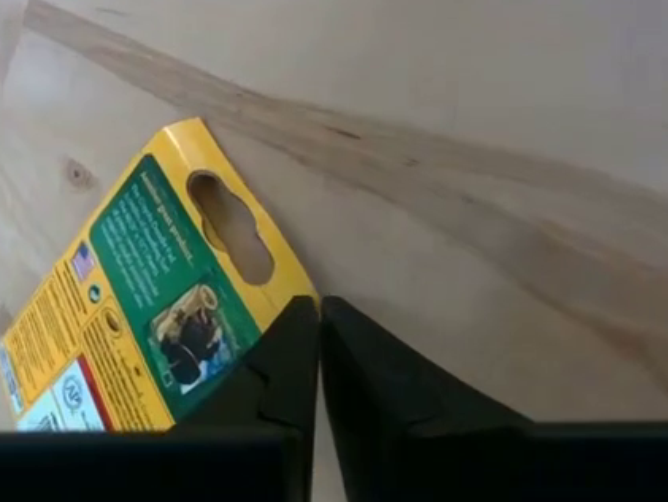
is point <186, 342> nearer to camera compared to point <556, 8>

no

is point <613, 196> nearer to camera compared to point <310, 19>

yes

For this image, determine the depth of point <554, 7>. Report lengths in m.

0.086 m

Judging from the image, how far is point <378, 116> from point <186, 342> (m)?

0.061 m

